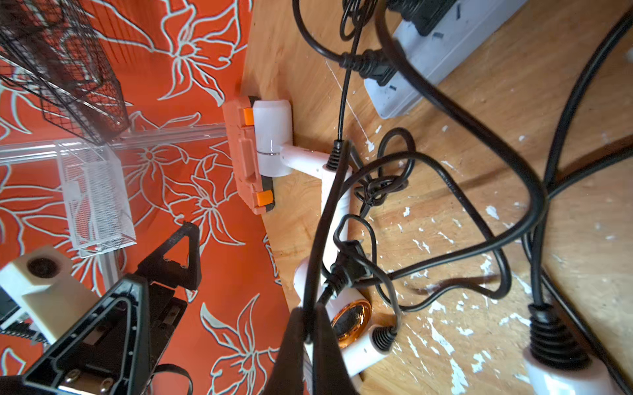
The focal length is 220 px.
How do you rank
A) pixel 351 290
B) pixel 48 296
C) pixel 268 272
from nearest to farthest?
pixel 48 296 → pixel 351 290 → pixel 268 272

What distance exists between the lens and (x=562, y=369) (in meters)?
0.12

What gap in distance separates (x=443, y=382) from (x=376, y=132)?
0.25 metres

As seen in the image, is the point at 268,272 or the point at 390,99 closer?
the point at 390,99

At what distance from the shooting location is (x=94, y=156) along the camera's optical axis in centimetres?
61.2

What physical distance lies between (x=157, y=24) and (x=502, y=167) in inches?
23.73

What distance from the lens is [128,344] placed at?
0.16m

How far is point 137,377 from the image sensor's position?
6.01 inches

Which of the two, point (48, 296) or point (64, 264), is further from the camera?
point (64, 264)

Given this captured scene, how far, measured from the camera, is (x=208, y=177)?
767mm

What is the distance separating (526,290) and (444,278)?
0.192 feet

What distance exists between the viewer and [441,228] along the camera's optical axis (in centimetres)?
19.5

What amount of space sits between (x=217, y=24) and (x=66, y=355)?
1.817 feet

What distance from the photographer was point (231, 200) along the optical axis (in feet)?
2.54

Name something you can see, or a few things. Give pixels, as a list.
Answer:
- thin black cord [327, 222]

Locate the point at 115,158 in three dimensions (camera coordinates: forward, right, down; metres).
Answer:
(0.646, -0.566, -0.093)

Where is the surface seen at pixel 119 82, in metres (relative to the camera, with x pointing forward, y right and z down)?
(0.489, -0.419, -0.227)

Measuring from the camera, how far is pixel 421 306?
22.6cm
